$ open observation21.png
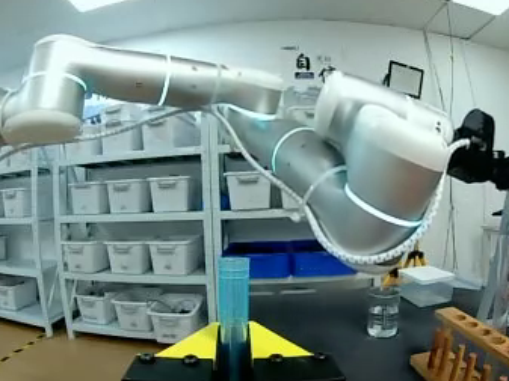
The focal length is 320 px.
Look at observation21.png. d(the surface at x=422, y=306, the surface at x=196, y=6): 2.60 m
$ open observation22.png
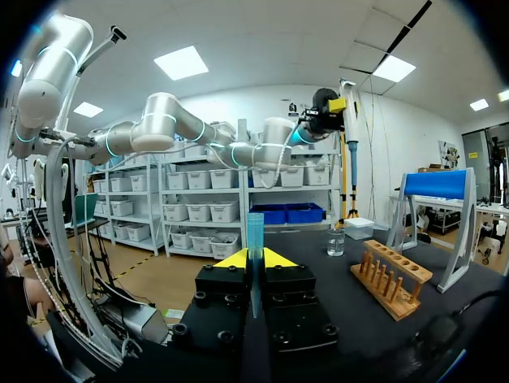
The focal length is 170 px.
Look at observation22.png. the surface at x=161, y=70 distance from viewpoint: 1.72 m
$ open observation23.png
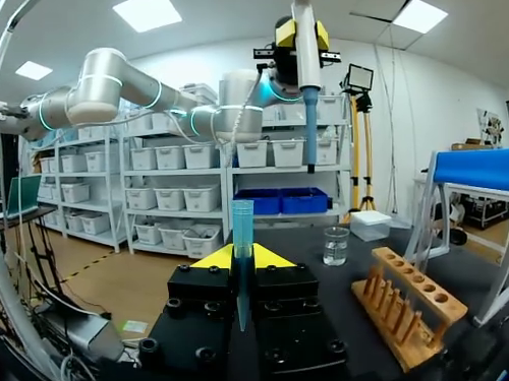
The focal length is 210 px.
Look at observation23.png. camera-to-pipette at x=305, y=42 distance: 0.19 m
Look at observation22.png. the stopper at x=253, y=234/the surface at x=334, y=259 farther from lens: The surface at x=334, y=259
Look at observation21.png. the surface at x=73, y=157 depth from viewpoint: 2.05 m
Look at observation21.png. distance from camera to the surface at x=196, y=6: 2.30 m
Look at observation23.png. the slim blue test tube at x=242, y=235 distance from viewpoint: 0.11 m
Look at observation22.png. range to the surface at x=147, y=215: 2.64 m
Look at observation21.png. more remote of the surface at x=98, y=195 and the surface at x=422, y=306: The surface at x=98, y=195
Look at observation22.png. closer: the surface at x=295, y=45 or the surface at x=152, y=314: The surface at x=152, y=314
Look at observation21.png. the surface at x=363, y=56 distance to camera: 2.53 m
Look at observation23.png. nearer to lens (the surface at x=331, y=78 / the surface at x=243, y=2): The surface at x=243, y=2
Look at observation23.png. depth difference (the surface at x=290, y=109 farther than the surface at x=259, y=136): 1.35 m
